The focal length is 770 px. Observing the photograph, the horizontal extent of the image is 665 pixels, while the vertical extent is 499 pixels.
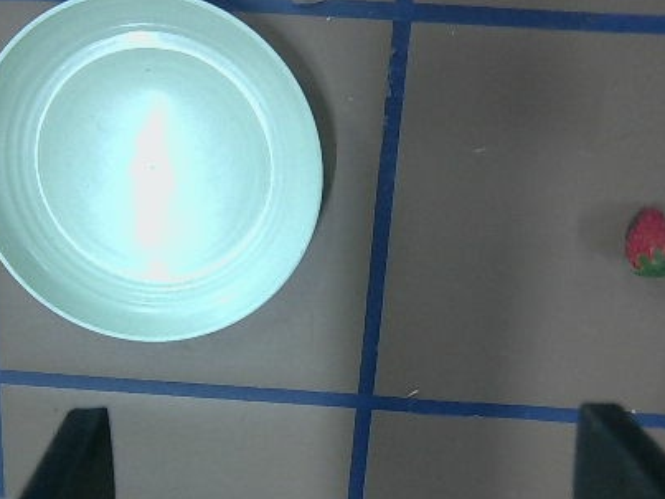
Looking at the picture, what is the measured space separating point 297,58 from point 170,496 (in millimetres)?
298

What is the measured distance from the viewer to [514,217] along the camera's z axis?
45.8cm

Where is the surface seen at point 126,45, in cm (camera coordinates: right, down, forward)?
(-11.4, -11.2, 41.8)

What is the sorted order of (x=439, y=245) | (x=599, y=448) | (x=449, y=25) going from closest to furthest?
(x=599, y=448), (x=449, y=25), (x=439, y=245)

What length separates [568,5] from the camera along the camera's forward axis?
42.3 cm

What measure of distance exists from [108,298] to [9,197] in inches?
3.22

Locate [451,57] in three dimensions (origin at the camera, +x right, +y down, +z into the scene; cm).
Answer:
(6.6, -10.7, 43.0)

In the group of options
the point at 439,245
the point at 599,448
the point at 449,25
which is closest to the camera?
the point at 599,448

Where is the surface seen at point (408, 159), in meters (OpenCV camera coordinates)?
(0.043, -0.052, 0.447)

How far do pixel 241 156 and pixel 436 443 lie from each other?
223 millimetres

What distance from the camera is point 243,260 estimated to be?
1.492 feet

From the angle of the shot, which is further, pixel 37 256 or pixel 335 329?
pixel 335 329

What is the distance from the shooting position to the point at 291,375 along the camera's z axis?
1.602 ft

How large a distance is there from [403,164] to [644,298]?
0.17 m

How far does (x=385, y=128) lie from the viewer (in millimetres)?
442

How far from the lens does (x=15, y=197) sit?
43.7 centimetres

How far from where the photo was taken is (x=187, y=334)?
45.3 cm

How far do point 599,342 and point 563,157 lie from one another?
0.391ft

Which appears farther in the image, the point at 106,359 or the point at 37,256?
the point at 106,359

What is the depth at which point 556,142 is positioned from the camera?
44.6cm

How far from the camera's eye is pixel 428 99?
0.44 metres

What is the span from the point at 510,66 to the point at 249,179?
0.16 m

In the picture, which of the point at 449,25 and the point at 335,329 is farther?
the point at 335,329
